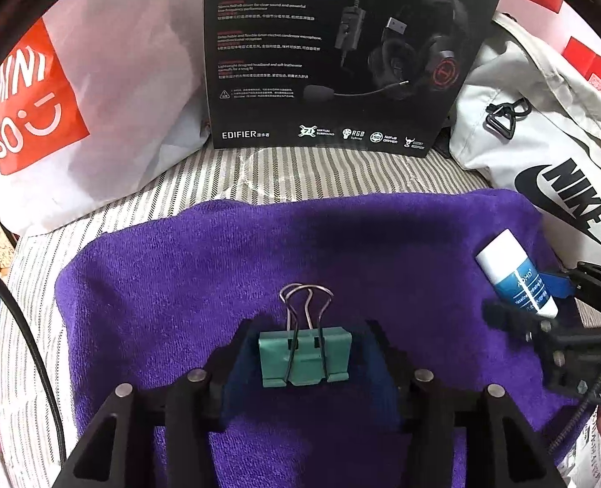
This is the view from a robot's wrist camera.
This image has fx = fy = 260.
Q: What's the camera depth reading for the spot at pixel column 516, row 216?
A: 16.0 cm
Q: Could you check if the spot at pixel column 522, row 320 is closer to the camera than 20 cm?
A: yes
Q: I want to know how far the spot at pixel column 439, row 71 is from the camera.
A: 15.0 cm
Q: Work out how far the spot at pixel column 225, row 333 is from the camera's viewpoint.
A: 12.0 cm
